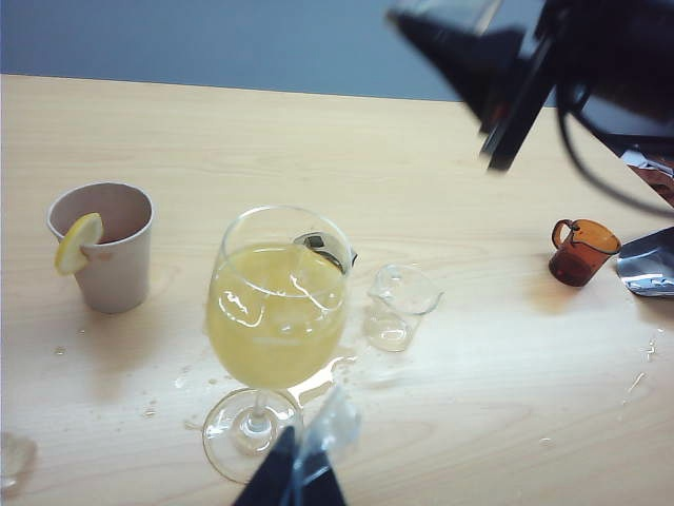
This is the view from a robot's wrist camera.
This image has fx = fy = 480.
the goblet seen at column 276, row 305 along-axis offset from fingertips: 133 millimeters.
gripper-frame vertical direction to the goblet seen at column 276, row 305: Down.
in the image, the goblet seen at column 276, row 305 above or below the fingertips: Above.
